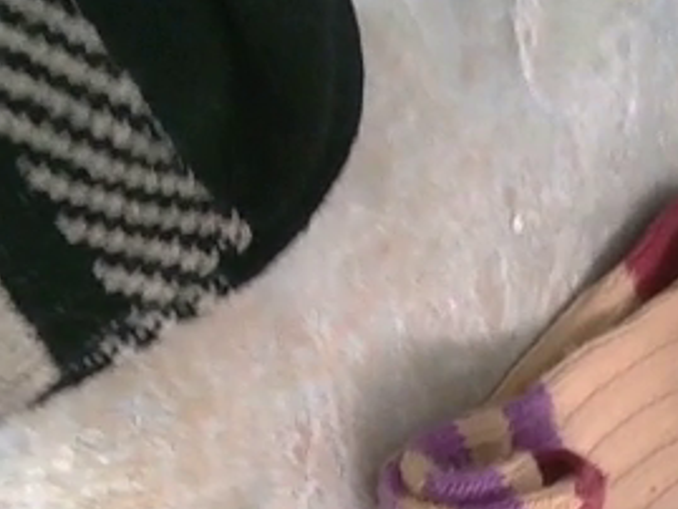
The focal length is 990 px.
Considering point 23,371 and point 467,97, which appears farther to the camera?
point 467,97

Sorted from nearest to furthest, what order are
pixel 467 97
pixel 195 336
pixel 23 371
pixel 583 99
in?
pixel 23 371 → pixel 195 336 → pixel 467 97 → pixel 583 99

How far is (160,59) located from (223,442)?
0.060 m

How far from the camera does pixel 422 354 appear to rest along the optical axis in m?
0.178

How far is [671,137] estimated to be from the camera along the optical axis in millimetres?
224

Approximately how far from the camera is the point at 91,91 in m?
0.119

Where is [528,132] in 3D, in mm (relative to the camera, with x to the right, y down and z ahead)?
(36, -23, 191)

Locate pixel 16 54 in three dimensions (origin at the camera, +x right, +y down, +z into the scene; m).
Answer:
(-0.036, -0.022, 0.114)

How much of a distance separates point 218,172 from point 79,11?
2.6cm

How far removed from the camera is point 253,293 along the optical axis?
152 mm

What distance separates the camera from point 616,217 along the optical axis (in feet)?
0.699

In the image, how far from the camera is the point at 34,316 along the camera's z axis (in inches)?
4.66

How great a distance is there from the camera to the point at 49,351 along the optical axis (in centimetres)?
12.0

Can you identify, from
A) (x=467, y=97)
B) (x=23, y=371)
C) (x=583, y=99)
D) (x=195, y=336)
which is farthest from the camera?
(x=583, y=99)

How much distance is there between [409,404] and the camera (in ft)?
0.581

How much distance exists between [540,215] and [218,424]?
0.081 metres

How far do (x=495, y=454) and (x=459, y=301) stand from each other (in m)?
0.030

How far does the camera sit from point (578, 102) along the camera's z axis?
0.200 meters

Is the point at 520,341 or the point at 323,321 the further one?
the point at 520,341

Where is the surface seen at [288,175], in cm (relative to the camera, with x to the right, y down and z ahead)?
(-0.6, -1.0, 13.1)

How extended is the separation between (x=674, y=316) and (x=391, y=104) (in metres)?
0.083

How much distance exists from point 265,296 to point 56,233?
0.137 feet

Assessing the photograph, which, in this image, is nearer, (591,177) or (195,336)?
(195,336)
